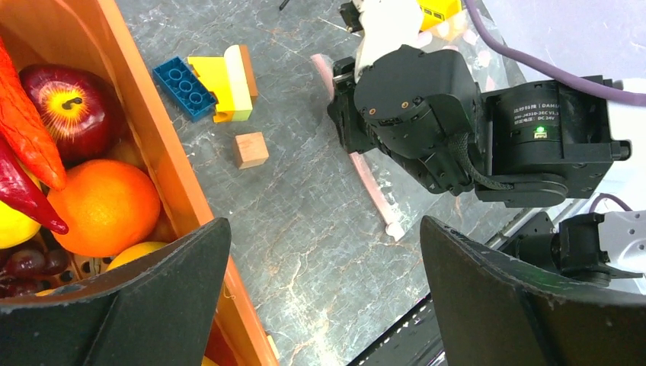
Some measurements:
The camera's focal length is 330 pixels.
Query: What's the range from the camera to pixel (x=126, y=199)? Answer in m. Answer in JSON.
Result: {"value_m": 0.238}
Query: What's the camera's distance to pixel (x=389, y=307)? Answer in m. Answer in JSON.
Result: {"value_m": 0.407}
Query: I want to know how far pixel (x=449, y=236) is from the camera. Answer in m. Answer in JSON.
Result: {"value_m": 0.115}
